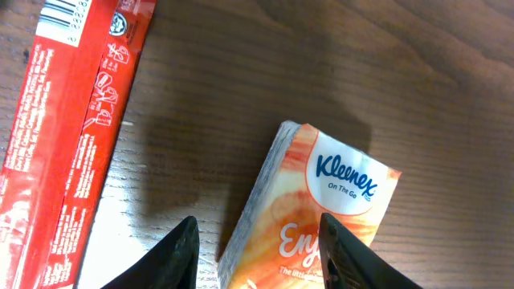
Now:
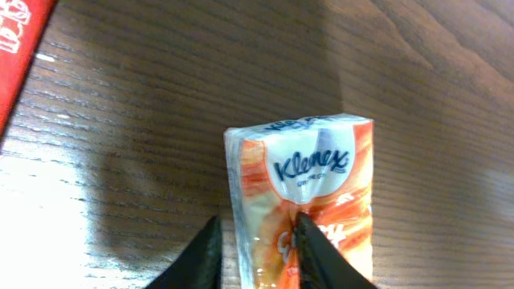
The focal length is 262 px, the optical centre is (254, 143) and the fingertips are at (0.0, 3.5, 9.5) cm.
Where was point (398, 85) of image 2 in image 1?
[422, 105]
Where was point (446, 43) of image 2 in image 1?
[469, 59]
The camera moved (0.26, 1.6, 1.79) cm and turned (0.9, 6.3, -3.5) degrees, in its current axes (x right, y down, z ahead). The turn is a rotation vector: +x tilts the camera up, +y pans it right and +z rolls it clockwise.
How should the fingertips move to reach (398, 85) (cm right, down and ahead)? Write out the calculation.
In image 1: (422, 105)
Lens distortion: small
With the camera's turn undone = (422, 105) rotated by (-0.9, -6.3, 3.5) degrees = (385, 120)
Parallax in y = 120 - 85 = 35 px
Pixels from centre = 120 - 143 = -23 px
Depth = (focal length · move down - pixels from centre · move ahead) / parallax = (262 · 1.6 - (-23) · 1.79) / 35 = (419.2 - (-41.17)) / 35 = 460.37 / 35 = 13.2 cm
Right of the camera = (x - centre x) · depth / focal length = (398 - 254) · 13.2 / 262 = 7.3 cm
Down from the camera = (y - centre y) · depth / focal length = (85 - 143) · 13.2 / 262 = -2.9 cm
From the fingertips = (right, down, depth) - fingertips = (7.3, -2.9, 13.2) - (0.0, 3.5, 9.5) = (7.3, -6.4, 3.7) cm
Is that point where the fingertips would close? no
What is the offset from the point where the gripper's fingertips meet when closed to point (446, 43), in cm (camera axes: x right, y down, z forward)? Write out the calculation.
In image 1: (469, 59)
Lens distortion: small
With the camera's turn undone = (469, 59) rotated by (-0.9, -6.3, 3.5) degrees = (428, 81)
Parallax in y = 81 - 43 = 38 px
Pixels from centre = 81 - 143 = -62 px
Depth = (focal length · move down - pixels from centre · move ahead) / parallax = (262 · 1.6 - (-62) · 1.79) / 38 = (419.2 - (-110.98)) / 38 = 530.18 / 38 = 14.0 cm
Right of the camera = (x - centre x) · depth / focal length = (446 - 254) · 14.0 / 262 = 10.3 cm
Down from the camera = (y - centre y) · depth / focal length = (43 - 143) · 14.0 / 262 = -5.3 cm
From the fingertips = (right, down, depth) - fingertips = (10.3, -5.3, 14.0) - (0.0, 3.5, 9.5) = (10.3, -8.8, 4.5) cm
Is that point where the fingertips would close? no
